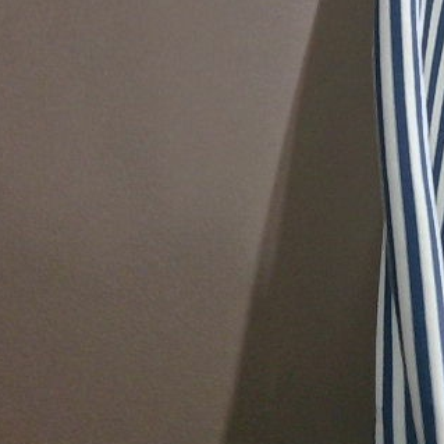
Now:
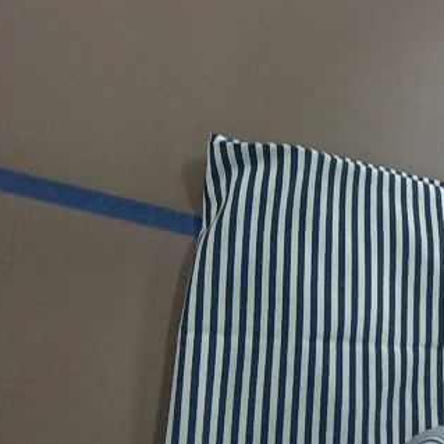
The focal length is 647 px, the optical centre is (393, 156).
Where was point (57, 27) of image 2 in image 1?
out of view
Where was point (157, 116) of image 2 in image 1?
out of view
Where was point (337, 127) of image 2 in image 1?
out of view
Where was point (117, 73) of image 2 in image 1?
out of view
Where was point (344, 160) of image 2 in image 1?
out of view
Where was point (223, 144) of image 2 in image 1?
out of view
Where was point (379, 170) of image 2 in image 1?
out of view
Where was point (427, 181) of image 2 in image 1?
out of view
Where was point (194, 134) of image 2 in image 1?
out of view
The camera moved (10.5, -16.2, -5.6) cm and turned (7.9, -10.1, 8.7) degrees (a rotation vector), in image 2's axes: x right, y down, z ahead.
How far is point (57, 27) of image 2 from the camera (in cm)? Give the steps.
Match in image 1: out of view, so can't triangulate
Depth ≈ 31.2 cm
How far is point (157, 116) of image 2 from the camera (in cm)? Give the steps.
Match in image 1: out of view, so can't triangulate
Depth ≈ 31.2 cm
